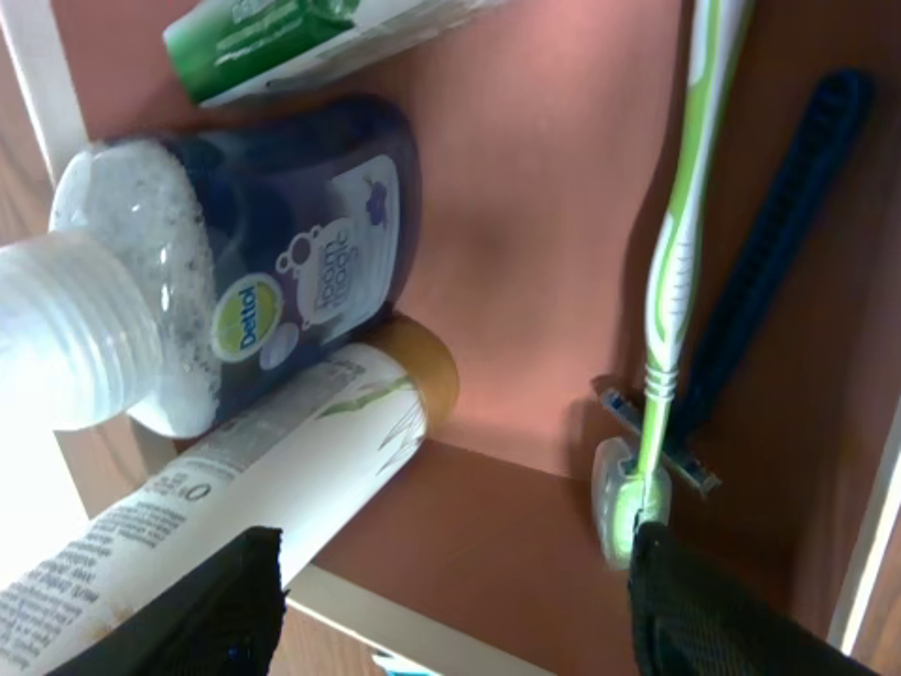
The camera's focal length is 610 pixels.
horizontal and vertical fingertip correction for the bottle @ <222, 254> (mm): left 49 and up 29
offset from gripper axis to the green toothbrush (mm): right 66 and up 69
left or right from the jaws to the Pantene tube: left
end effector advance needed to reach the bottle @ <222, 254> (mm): 61
